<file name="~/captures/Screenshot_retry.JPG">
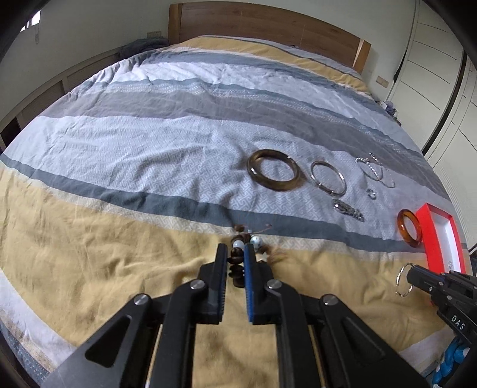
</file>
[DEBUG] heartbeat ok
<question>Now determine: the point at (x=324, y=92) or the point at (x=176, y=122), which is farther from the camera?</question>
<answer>The point at (x=324, y=92)</answer>
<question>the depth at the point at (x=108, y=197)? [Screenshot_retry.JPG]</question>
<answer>Approximately 18.6 centimetres</answer>
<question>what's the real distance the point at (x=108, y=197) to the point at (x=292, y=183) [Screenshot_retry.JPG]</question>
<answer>Approximately 23.6 centimetres</answer>
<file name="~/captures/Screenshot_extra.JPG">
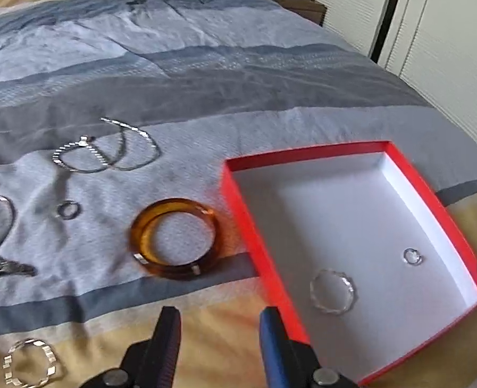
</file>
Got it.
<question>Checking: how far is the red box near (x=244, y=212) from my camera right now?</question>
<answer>Approximately 25.1 centimetres</answer>
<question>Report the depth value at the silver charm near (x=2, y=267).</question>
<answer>Approximately 22.1 centimetres</answer>
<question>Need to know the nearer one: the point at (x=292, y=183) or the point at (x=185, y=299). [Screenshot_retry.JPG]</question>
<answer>The point at (x=185, y=299)</answer>
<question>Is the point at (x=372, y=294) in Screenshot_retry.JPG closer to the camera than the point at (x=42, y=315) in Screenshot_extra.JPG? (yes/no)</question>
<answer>Yes</answer>
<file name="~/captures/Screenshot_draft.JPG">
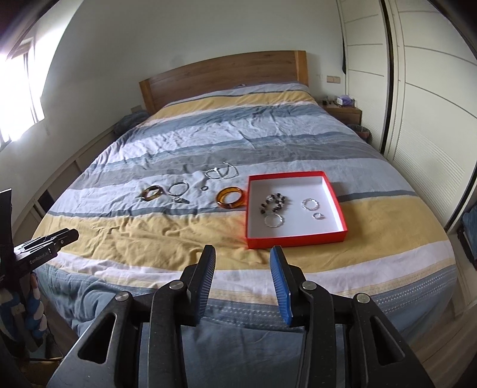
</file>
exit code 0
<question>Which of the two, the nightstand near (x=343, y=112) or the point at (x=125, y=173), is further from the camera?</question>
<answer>The nightstand near (x=343, y=112)</answer>
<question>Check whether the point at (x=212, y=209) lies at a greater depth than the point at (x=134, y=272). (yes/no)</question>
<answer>Yes</answer>
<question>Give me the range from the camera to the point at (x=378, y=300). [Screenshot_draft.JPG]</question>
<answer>Approximately 22.3 centimetres</answer>
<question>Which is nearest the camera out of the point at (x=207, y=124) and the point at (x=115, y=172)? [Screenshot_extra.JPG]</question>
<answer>The point at (x=115, y=172)</answer>
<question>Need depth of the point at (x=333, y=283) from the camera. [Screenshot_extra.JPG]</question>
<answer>Approximately 25.8 centimetres</answer>
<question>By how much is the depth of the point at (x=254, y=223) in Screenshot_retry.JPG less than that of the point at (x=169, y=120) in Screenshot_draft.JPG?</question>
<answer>116.2 centimetres</answer>
